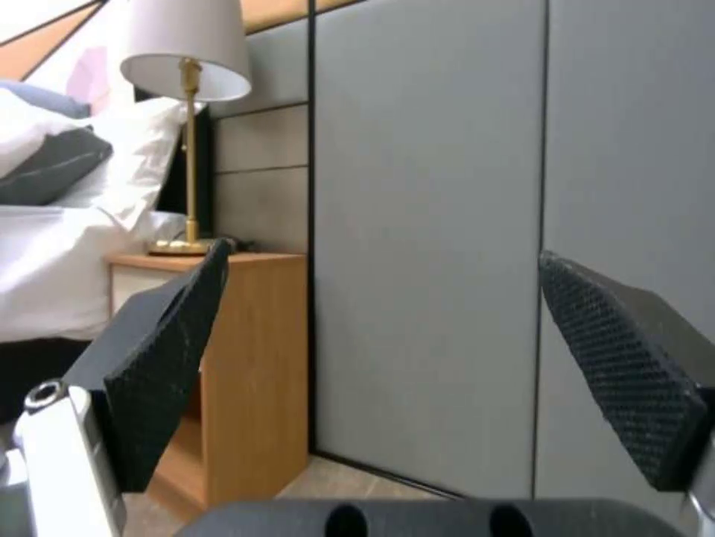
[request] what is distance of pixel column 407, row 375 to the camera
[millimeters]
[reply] Around 888 mm.
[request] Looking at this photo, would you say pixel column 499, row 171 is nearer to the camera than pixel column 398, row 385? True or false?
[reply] true
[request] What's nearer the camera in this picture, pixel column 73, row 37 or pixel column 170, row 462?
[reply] The closer one is pixel column 170, row 462.
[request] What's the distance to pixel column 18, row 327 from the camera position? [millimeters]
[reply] Approximately 715 mm.
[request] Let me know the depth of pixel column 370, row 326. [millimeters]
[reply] About 927 mm from the camera.
